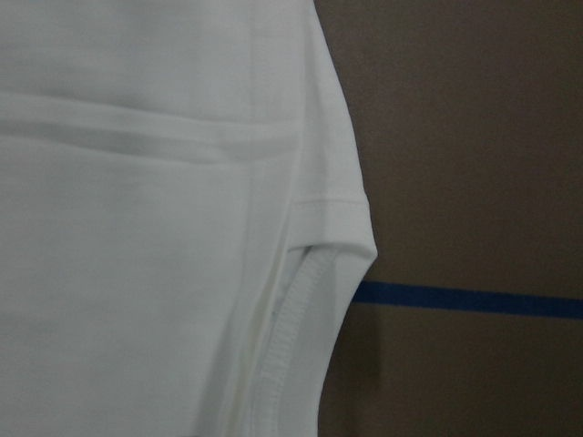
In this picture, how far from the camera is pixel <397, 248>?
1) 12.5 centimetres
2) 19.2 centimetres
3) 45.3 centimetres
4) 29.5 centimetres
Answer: 2
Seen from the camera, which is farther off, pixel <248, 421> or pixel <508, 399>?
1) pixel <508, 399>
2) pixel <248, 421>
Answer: 1
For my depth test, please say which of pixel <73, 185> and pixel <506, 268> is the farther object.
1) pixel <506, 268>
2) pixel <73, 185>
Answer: 1
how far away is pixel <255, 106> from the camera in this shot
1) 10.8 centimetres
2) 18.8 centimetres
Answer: 2
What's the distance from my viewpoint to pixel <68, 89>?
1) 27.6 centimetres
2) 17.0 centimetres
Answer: 2
